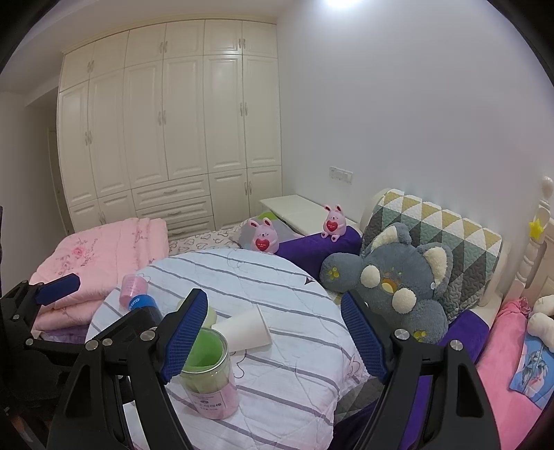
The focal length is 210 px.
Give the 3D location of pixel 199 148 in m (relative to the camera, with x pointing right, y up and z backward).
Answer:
(-0.712, 0.863, -1.844)

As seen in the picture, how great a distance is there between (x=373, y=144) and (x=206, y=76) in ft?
5.45

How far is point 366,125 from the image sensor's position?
1.11 meters

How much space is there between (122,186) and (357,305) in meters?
2.22

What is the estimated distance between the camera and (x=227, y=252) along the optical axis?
2.061 feet

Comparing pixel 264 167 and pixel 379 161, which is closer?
pixel 379 161

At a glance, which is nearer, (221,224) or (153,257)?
(153,257)

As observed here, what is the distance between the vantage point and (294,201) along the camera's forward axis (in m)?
1.92

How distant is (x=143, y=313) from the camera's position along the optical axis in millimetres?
126

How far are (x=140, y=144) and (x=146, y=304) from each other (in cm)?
187.6

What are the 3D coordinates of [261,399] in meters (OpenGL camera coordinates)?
(-0.017, -0.232, -0.242)

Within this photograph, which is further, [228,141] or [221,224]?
[221,224]

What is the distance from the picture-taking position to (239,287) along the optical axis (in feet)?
1.59

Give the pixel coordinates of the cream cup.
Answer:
[211, 313]

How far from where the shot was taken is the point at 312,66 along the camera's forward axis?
52.26 inches

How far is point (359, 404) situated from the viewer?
441 millimetres

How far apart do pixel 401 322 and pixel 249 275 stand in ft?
1.87

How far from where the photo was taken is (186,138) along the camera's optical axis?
5.753 feet
